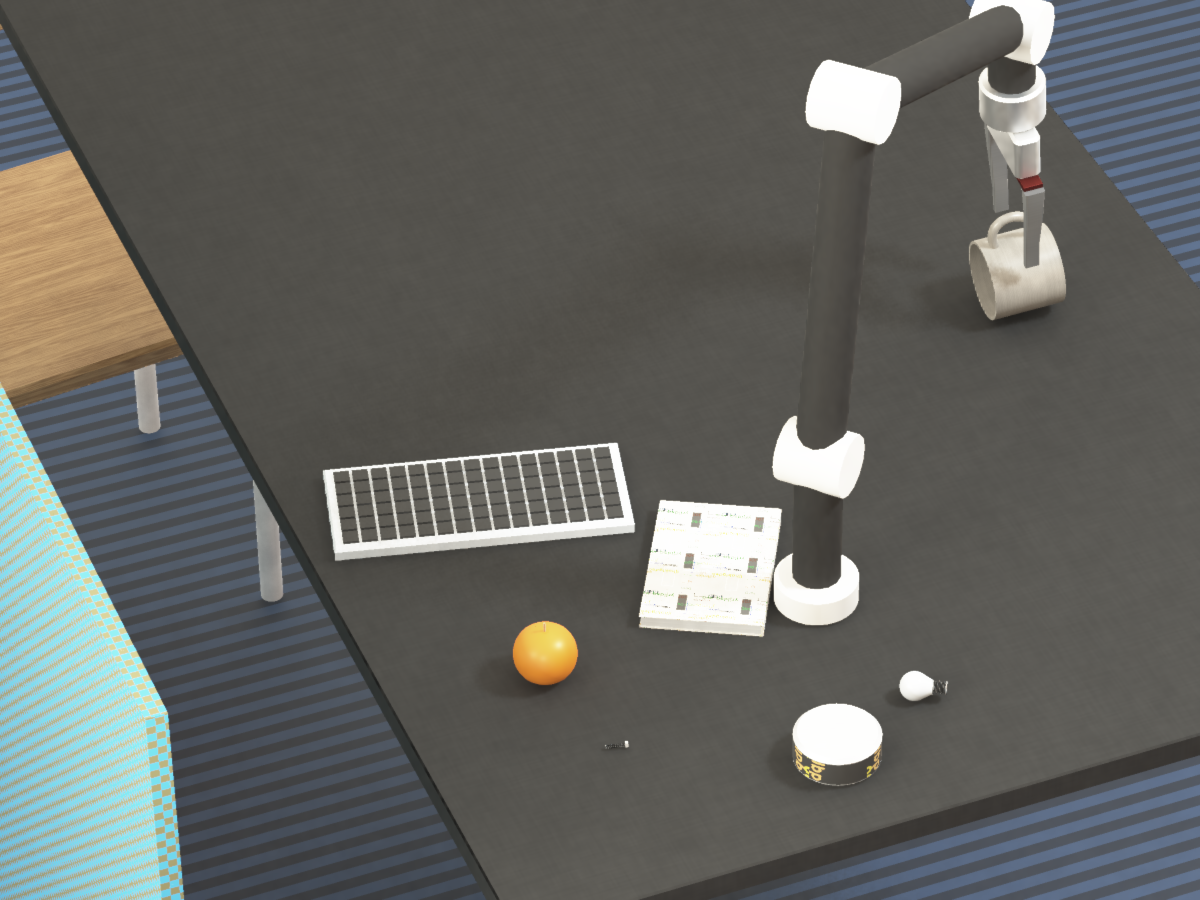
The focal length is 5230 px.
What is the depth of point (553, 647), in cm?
502.7
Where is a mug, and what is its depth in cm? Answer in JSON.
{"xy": [1009, 273], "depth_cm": 543.8}
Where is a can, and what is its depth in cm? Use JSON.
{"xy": [837, 744], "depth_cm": 494.1}
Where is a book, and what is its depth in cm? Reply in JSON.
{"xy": [710, 568], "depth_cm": 517.2}
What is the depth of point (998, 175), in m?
5.446
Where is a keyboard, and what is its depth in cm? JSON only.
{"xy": [477, 501], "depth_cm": 525.3}
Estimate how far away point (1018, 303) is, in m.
5.454
